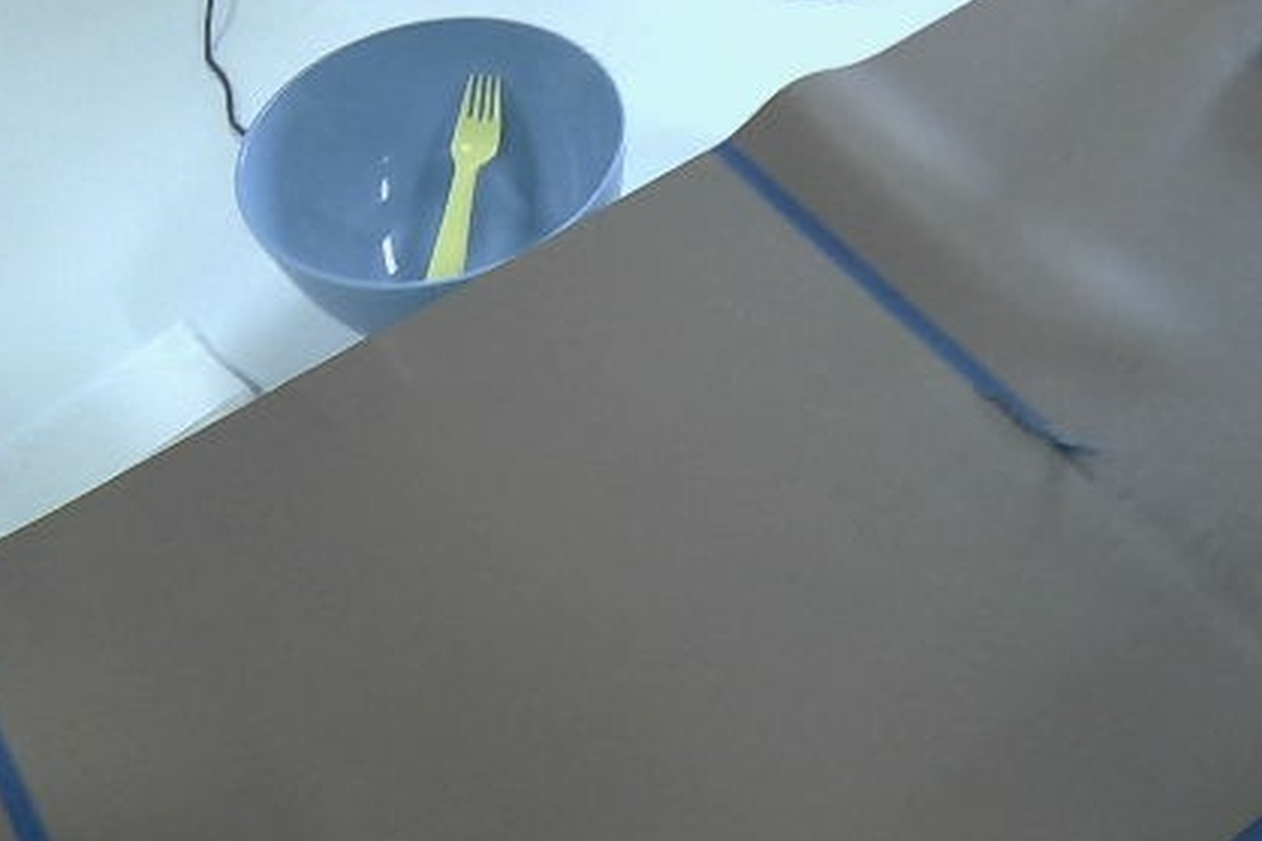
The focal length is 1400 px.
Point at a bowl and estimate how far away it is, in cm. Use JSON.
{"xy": [347, 152], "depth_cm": 74.4}
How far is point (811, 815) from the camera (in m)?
0.49
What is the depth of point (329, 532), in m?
0.57
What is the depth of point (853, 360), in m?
0.60
